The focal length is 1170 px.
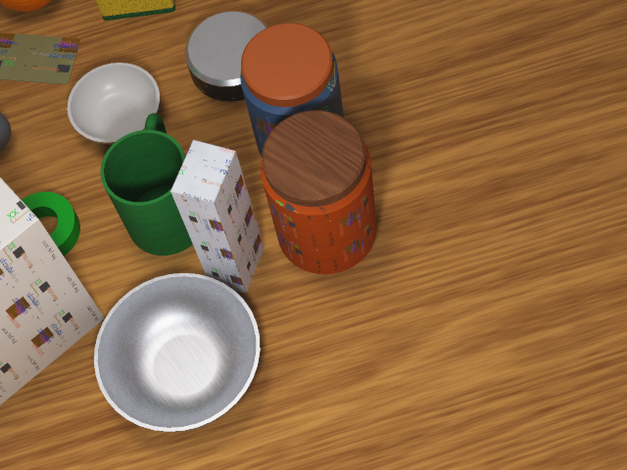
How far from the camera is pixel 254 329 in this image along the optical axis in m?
0.954

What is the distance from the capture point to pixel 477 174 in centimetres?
104.3

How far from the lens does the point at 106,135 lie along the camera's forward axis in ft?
3.576

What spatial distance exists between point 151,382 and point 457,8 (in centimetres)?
46.2

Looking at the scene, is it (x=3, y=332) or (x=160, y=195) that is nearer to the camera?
(x=3, y=332)

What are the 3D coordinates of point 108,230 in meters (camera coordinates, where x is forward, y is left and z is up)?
(1.052, 0.185, 0.004)

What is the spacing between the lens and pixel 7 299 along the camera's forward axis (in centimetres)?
88.4

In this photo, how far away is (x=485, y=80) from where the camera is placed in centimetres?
108.6

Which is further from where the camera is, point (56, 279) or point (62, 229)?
point (62, 229)

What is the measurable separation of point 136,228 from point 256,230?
0.102 m

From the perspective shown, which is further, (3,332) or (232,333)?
(232,333)

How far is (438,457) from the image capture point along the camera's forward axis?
93.5 cm

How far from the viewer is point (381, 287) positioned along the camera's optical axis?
1.004 meters

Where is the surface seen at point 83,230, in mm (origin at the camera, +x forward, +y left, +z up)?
(1054, 207, 4)

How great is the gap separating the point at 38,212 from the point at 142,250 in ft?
0.338

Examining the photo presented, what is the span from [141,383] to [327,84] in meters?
0.294

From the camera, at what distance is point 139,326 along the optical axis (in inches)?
39.09
